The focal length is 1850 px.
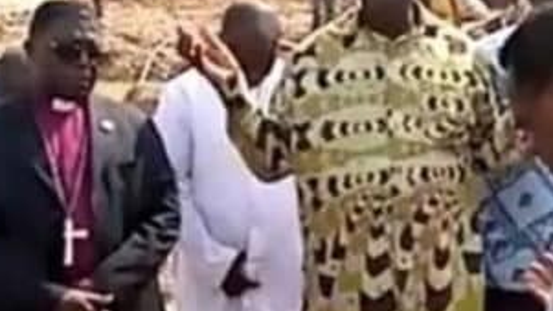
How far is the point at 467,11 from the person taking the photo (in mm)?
7469

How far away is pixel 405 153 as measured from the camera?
3531mm

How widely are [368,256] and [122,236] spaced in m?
0.52

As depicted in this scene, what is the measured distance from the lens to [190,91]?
424 centimetres

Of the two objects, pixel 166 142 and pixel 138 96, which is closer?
pixel 166 142

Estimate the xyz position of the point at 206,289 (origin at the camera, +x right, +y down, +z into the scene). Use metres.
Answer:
(-0.16, 0.31, 4.29)

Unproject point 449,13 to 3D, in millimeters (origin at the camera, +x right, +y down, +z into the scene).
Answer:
(597, -490, 6416)

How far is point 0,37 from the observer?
23.4 m

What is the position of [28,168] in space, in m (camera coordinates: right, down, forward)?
(-0.48, 0.03, 3.61)

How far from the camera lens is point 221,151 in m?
4.24

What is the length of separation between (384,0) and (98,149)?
640mm

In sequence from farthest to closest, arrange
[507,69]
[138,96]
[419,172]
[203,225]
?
[138,96] > [203,225] > [419,172] > [507,69]

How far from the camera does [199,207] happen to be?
4237 millimetres

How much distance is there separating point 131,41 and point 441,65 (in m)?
19.7

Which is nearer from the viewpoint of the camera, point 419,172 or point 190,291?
point 419,172

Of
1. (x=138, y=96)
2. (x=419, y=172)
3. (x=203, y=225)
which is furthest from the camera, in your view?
(x=138, y=96)

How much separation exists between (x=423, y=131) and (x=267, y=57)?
0.80m

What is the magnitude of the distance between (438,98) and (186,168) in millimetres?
886

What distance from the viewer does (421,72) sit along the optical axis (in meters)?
3.57

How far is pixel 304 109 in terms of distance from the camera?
357 centimetres

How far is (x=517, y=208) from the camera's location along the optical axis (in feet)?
12.4

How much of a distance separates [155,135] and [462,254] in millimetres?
703

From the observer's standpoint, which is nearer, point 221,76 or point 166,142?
point 221,76
